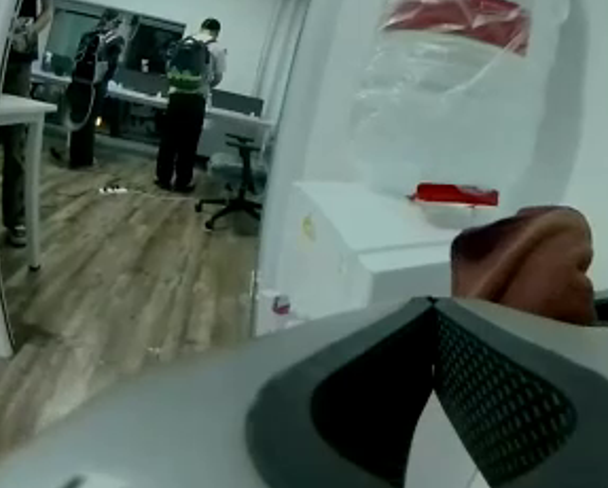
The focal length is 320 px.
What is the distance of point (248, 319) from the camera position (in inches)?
61.78

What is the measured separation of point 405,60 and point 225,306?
150.5 centimetres

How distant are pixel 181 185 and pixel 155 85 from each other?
4.846 ft

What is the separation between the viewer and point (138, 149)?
3.862 meters

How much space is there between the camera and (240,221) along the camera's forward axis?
2658 mm

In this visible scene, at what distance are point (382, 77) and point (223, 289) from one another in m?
1.581

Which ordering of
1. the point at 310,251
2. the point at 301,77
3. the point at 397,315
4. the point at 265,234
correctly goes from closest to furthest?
the point at 397,315 < the point at 310,251 < the point at 301,77 < the point at 265,234

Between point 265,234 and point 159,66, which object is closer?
point 265,234

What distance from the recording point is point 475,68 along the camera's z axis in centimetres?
24.3

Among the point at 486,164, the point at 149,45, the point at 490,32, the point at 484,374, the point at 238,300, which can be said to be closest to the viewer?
the point at 484,374

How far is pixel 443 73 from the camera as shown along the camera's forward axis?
257 mm

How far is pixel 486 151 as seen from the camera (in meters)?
0.282

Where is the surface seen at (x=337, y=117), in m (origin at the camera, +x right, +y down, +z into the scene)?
(0.068, -0.296, 0.733)

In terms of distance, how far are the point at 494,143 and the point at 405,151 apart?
9.6cm

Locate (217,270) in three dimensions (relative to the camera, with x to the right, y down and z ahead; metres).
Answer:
(-0.475, 0.150, 1.916)

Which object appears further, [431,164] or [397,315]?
[431,164]

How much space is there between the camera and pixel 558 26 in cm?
23.6

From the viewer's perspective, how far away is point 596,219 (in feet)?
0.908

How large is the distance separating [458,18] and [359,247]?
0.243m

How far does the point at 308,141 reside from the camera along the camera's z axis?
0.831 meters

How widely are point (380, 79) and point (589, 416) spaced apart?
33.8 cm

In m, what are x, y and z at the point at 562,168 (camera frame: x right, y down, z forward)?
(0.330, -0.082, 0.317)

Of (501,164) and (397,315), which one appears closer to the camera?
(397,315)
